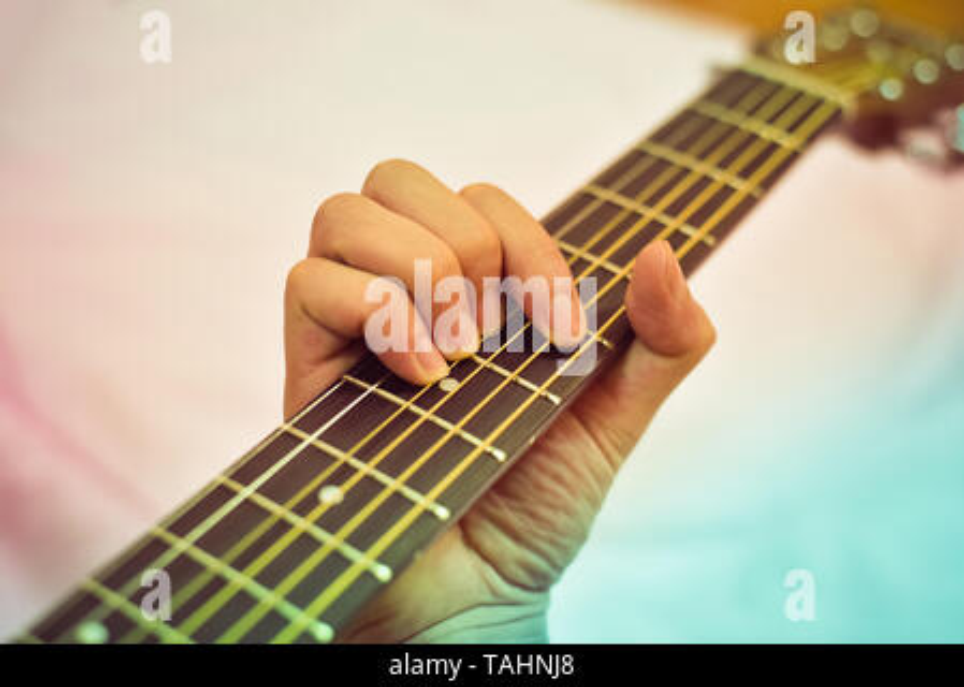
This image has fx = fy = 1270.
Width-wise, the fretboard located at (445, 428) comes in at 5 centimetres.
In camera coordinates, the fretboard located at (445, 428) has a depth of 40 centimetres.
